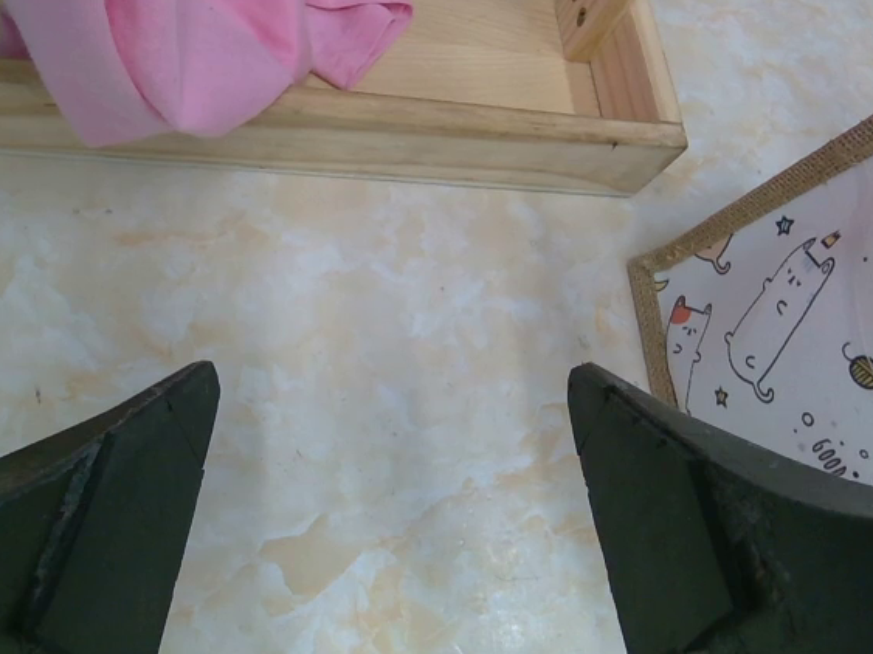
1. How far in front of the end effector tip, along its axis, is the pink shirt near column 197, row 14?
16.2 centimeters
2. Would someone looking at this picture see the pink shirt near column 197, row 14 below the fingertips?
no
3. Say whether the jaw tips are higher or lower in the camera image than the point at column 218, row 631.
higher
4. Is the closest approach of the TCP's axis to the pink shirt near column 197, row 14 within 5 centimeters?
no
